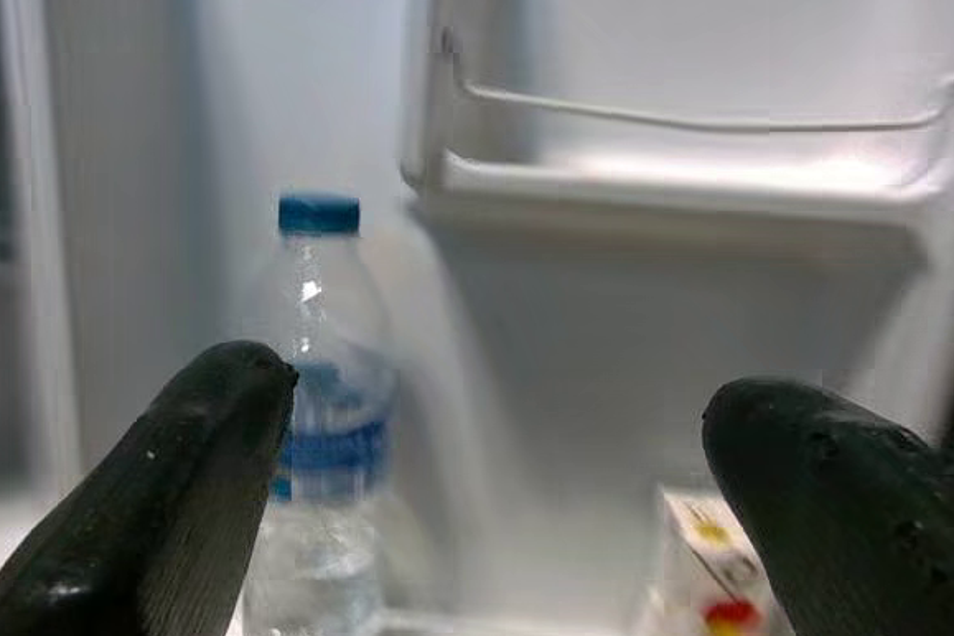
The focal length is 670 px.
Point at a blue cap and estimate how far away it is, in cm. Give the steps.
Position in the image: (305, 211)
Opposite edges: (279, 214), (358, 214)
Apparent size = 358 − 279 = 79 px
Real size ≈ 3.2 cm
Distance from the camera = focal length × real size / apparent size = 670 × 3.2 / 79 = 27.1 cm
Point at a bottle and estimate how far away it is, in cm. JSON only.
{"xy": [312, 582], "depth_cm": 29.3}
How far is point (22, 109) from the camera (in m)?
0.313
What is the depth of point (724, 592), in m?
0.275
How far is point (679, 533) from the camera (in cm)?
28.9
